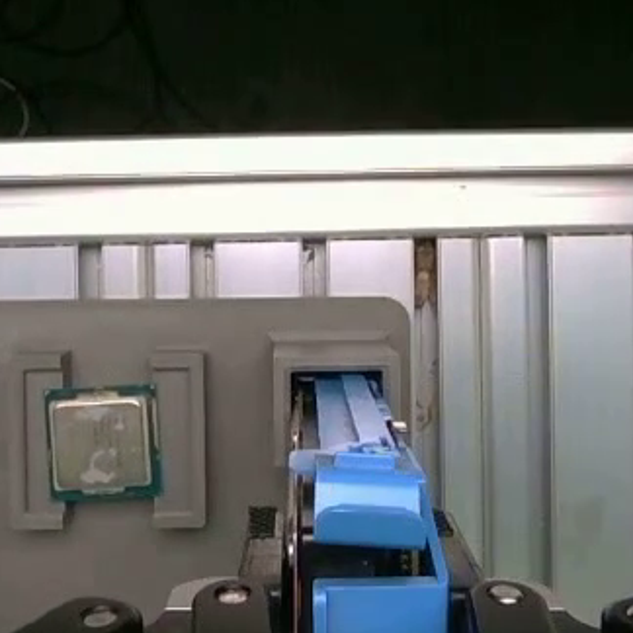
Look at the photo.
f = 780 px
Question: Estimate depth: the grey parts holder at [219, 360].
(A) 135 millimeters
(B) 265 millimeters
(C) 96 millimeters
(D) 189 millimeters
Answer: B

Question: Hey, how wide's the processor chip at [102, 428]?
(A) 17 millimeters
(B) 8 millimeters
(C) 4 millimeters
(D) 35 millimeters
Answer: D

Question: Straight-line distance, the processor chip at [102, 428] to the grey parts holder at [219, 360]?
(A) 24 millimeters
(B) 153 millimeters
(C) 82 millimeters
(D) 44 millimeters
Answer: D

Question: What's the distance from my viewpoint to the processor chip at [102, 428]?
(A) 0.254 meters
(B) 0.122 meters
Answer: A

